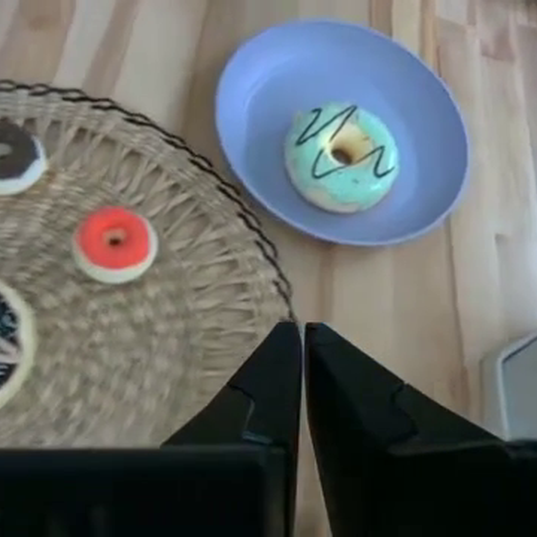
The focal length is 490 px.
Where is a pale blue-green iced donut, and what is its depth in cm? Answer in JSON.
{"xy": [342, 155], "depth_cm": 35.3}
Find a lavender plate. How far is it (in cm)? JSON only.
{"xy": [315, 61], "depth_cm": 39.1}
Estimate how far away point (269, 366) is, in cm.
8.1
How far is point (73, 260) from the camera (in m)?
0.30
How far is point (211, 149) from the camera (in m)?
0.35
